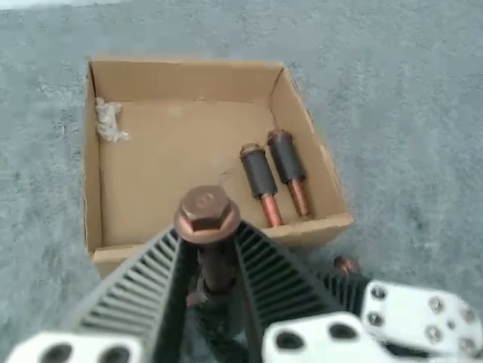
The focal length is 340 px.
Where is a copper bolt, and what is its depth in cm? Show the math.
Position in the image: (344, 262)
Edges: (333, 265), (359, 265)
Apparent span = 359 − 333 = 26 px
Actual span ≈ 1.6 cm
Distance from the camera = focal length × actual span / apparent span = 340 × 1.6 / 26 = 20.9 cm
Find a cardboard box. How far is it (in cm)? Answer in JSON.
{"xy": [190, 113], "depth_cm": 28.7}
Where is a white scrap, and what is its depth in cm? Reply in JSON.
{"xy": [108, 110], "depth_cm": 25.2}
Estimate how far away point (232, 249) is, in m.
0.107
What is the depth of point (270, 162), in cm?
27.3
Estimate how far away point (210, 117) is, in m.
0.289
